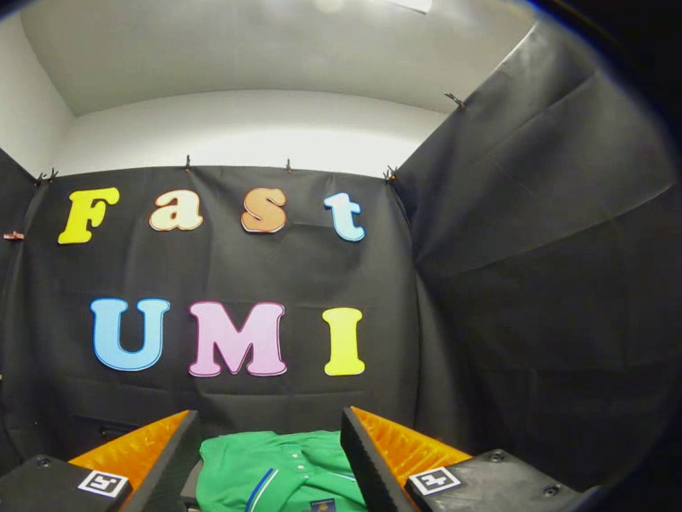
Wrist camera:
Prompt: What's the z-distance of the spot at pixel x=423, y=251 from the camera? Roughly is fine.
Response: Approx. 129 cm

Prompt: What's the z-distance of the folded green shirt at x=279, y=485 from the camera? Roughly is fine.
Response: Approx. 26 cm

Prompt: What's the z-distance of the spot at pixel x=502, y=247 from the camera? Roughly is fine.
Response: Approx. 86 cm

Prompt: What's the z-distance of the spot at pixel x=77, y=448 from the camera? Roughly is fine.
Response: Approx. 50 cm

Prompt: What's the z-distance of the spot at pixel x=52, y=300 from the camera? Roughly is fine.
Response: Approx. 74 cm

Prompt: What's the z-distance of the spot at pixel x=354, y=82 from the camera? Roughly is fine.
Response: Approx. 208 cm

